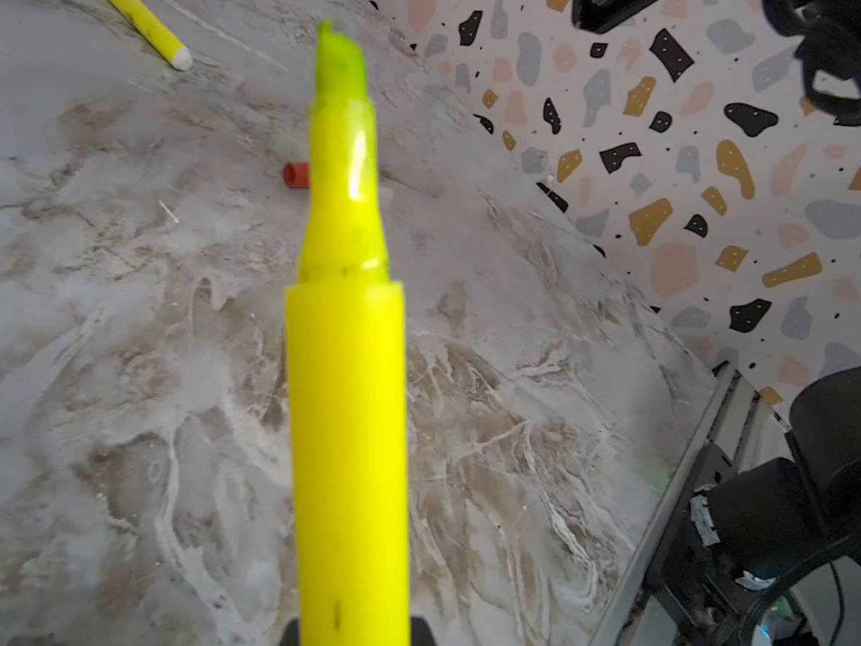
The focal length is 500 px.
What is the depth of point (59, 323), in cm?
21.3
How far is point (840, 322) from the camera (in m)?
0.525
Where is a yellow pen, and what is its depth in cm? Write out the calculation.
Position in the image: (322, 306)
Edge pixels: (290, 407), (404, 404)
Span in pixels = √((404 − 290)² + (407 − 404)²) = 114 px
True span ≈ 1.3 cm
Distance from the camera = focal length × true span ÷ span in pixels = 500 × 1.3 ÷ 114 = 5.7 cm
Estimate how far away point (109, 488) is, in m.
0.187
